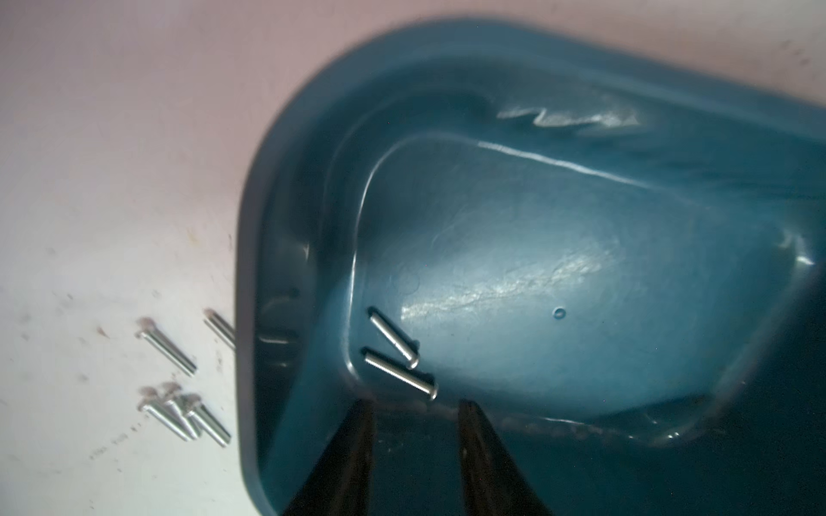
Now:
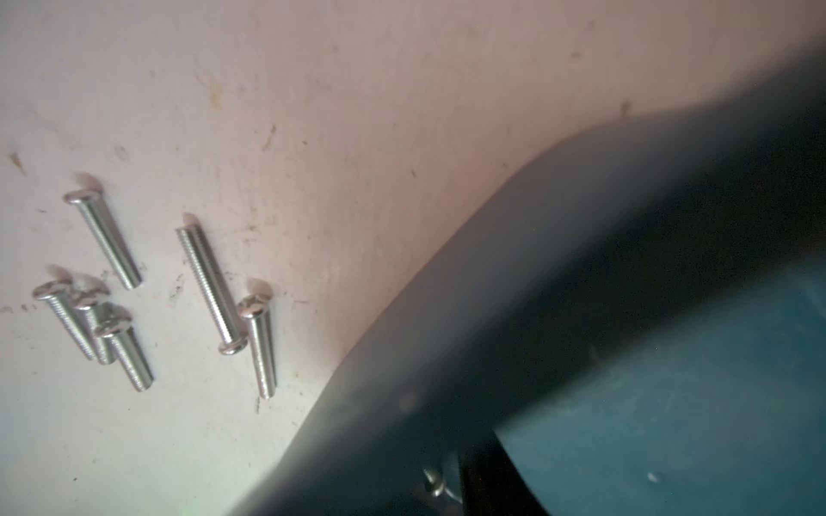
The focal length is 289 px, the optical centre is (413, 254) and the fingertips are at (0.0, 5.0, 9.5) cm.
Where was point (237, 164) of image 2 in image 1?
[220, 266]
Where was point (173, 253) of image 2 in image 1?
[208, 338]
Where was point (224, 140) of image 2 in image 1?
[207, 257]
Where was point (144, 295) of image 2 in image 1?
[201, 377]
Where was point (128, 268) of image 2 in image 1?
[185, 363]
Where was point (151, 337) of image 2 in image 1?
[216, 404]
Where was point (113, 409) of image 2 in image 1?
[212, 474]
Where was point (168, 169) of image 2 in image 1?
[185, 290]
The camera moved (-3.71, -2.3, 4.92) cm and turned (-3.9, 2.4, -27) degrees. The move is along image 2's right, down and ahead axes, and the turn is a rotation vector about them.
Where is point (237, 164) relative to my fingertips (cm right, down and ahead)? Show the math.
Match in image 1: (220, 266)
Lens distortion: small, but non-square pixels can throw off triangulation
Depth ≈ 8.2 cm
Right of the camera ≈ -5.0 cm
Down from the camera ≈ -2.4 cm
Offset = (right, down, depth) - fingertips = (-5.0, -2.4, 8.2) - (0.0, 5.0, 9.5) = (-5.0, -7.4, -1.3) cm
Would the fingertips close on that exact spot? no
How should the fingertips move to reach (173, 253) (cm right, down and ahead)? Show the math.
Match in image 1: (208, 338)
Lens distortion: small, but non-square pixels can throw off triangulation
Depth ≈ 9.8 cm
Right of the camera = (x - centre x) · depth / focal length = (173 - 413) · 9.8 / 289 = -8.1 cm
Down from the camera = (y - centre y) · depth / focal length = (253 - 254) · 9.8 / 289 = 0.0 cm
Offset = (right, down, depth) - fingertips = (-8.1, 0.0, 9.8) - (0.0, 5.0, 9.5) = (-8.1, -5.0, 0.3) cm
Would the fingertips close on that exact spot? no
